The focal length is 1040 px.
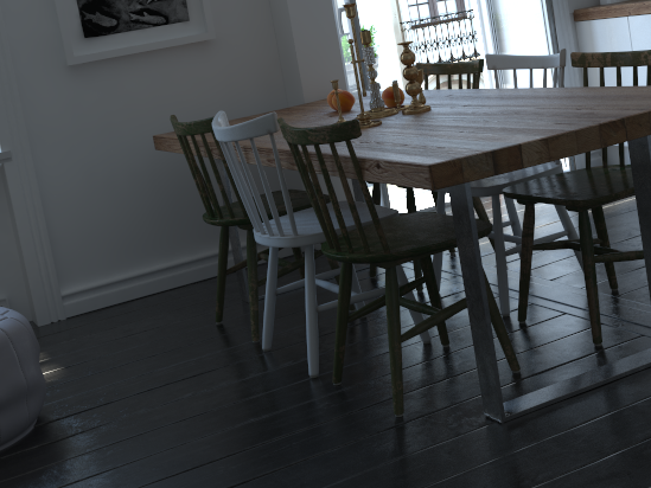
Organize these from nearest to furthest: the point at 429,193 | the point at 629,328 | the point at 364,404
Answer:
the point at 364,404 → the point at 629,328 → the point at 429,193

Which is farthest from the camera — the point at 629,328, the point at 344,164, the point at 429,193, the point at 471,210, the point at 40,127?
the point at 429,193

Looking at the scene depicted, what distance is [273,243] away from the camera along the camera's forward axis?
10.9ft

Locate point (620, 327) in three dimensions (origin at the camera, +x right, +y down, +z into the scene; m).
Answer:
(0.90, 0.25, 3.28)

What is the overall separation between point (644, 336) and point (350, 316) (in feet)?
2.86

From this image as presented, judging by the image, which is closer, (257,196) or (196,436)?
(196,436)

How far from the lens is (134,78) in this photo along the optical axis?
4553mm

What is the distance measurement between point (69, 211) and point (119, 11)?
90 centimetres

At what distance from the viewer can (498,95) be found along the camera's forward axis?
365cm

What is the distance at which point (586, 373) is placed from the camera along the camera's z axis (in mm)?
2944

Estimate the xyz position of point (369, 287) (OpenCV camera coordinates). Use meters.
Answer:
(0.17, 0.17, 4.22)

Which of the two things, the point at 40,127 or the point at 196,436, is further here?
the point at 40,127

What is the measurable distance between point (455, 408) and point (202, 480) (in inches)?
27.9

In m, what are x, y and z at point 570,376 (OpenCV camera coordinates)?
(0.68, 0.36, 2.98)

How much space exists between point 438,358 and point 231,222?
2.97 feet

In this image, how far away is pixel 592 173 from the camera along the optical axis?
3.42 m

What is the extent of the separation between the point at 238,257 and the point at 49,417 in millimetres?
1161

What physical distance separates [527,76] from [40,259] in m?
12.6

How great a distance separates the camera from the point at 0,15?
4235 millimetres

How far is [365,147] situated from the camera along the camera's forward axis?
293cm

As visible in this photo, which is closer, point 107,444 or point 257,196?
point 107,444

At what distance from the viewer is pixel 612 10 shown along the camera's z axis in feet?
17.4

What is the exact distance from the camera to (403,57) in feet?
11.6
